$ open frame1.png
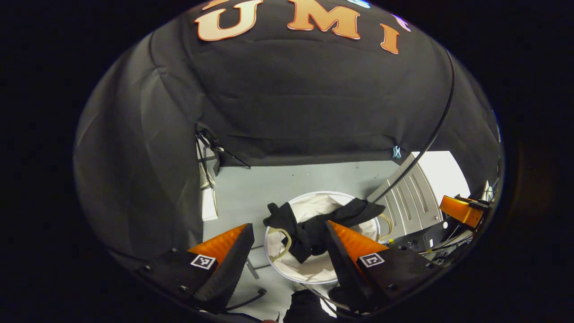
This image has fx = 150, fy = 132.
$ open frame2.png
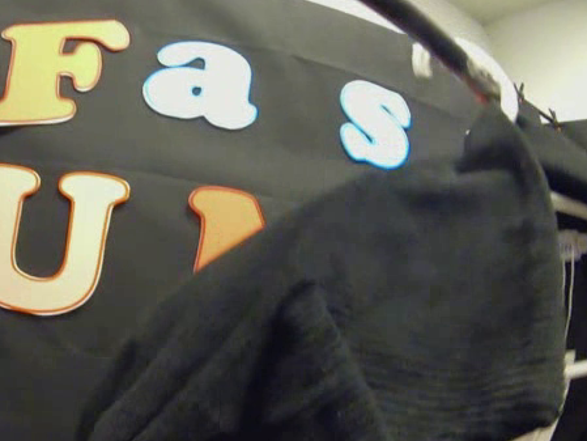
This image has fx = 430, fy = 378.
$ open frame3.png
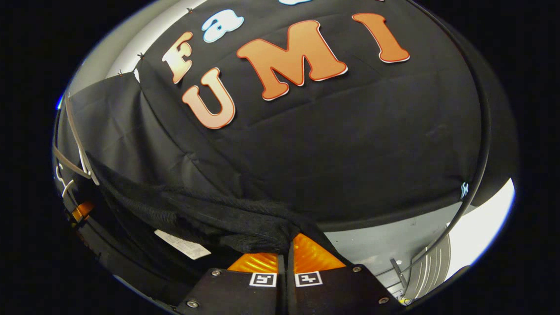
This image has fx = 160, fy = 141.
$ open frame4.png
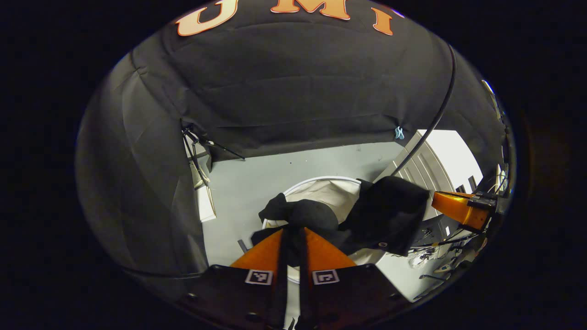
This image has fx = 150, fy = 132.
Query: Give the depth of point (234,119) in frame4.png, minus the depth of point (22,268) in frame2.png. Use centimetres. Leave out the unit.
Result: 10.9
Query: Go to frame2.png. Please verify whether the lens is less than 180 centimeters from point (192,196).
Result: yes
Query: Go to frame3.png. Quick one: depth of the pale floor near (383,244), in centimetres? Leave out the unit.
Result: 78.7
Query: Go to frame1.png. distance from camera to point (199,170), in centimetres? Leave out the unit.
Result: 88.6
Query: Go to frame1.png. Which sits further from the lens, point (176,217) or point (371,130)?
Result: point (371,130)
